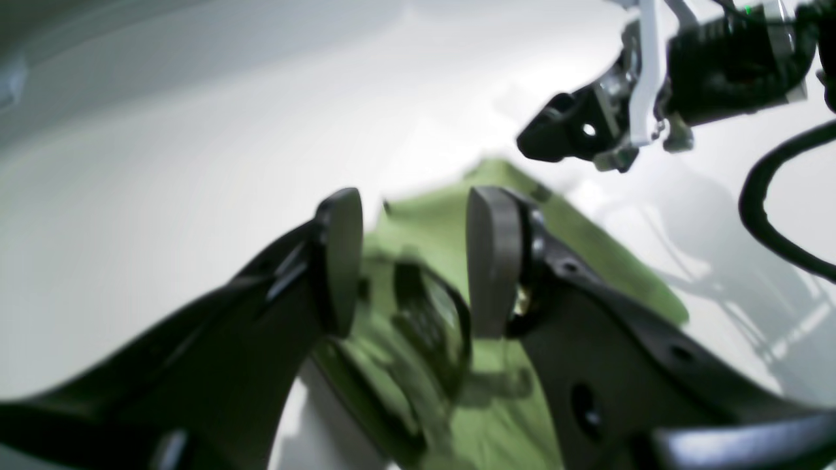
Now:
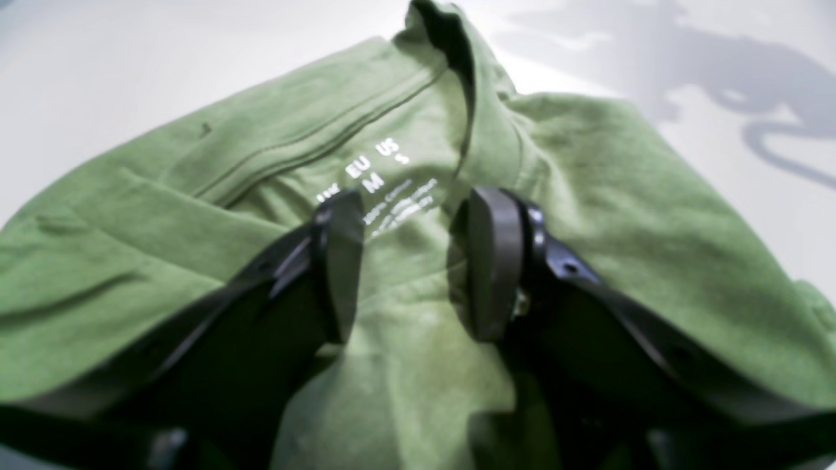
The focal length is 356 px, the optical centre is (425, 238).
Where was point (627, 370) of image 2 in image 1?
on the gripper
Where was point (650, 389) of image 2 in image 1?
on the gripper
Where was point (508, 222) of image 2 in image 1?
moved
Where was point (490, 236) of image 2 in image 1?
on the gripper
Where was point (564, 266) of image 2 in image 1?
on the gripper
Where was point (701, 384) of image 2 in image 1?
on the gripper
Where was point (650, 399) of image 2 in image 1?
on the gripper
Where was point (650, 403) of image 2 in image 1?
on the gripper
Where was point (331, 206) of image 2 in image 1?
on the gripper
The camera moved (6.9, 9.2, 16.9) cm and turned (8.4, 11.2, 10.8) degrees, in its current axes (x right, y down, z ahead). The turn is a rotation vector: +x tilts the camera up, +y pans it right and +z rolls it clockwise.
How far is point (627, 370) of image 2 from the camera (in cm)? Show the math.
Same point in image 1: it moves with the camera, so can't triangulate
Depth by eye ≈ 6.2 cm
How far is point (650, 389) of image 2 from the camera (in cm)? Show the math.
Same point in image 1: it moves with the camera, so can't triangulate
Depth by eye ≈ 5.7 cm
